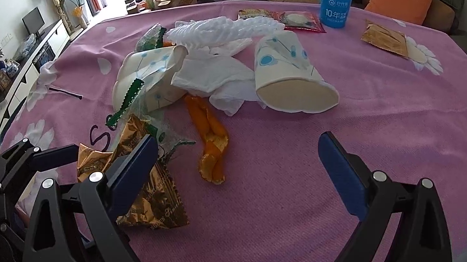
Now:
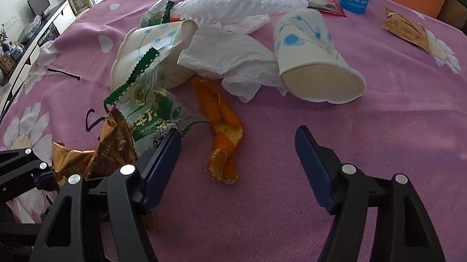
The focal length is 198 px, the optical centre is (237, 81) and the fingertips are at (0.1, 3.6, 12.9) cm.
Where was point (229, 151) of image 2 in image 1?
[217, 156]
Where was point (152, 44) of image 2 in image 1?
[148, 67]
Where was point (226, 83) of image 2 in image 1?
[213, 99]
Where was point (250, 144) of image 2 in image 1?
[235, 150]
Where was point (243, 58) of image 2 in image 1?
[226, 78]
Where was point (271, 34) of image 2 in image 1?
[253, 55]
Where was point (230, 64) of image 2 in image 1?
[216, 83]
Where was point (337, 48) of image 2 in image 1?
[314, 63]
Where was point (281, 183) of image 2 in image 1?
[263, 182]
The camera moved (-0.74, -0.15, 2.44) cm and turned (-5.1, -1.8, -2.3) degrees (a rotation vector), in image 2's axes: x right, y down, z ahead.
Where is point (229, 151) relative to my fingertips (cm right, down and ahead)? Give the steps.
Match in image 1: (217, 156)
Lens distortion: small
Without the rotation = (217, 156) rotated by (5.1, 1.8, 2.3) degrees = (221, 136)
Disparity in y = 136 − 151 = -15 px
Pixels from centre = 136 − 81 = 55 px
Depth = (focal length × move down − pixels from centre × move ahead) ÷ disparity = (198 × (-0.15) − 55 × 2.44) ÷ (-15) = (-29.7 − 134.2) ÷ (-15) = -163.9 ÷ (-15) = 10.9 cm
Right of the camera ≈ -0.4 cm
Down from the camera ≈ 4.0 cm
Offset = (right, down, depth) − fingertips = (-0.4, 4.0, 10.9) − (0.1, 3.6, 12.9) = (-0.5, 0.4, -2.0) cm
Between the fingers? yes
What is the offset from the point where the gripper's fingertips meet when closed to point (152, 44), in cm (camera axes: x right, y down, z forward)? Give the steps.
Match in image 1: (148, 67)
Lens distortion: small
Without the rotation = (148, 67) rotated by (5.1, 1.8, 2.3) degrees = (155, 46)
Disparity in x = 155 − 152 = 3 px, too small to triangulate
Estimated depth ≈ 16.5 cm
Right of the camera ≈ -7.6 cm
Down from the camera ≈ -3.4 cm
Offset = (right, down, depth) − fingertips = (-7.6, -3.4, 16.5) − (0.1, 3.6, 12.9) = (-7.7, -7.0, 3.6) cm
Between the fingers? no
